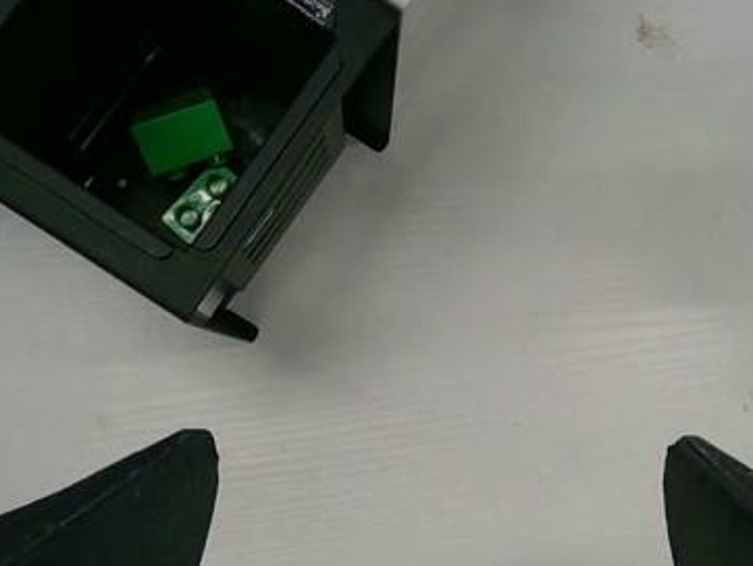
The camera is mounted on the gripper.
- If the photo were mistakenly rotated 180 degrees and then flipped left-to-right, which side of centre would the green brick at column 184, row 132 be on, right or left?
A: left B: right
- A
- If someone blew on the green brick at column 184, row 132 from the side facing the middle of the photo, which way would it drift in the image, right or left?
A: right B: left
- B
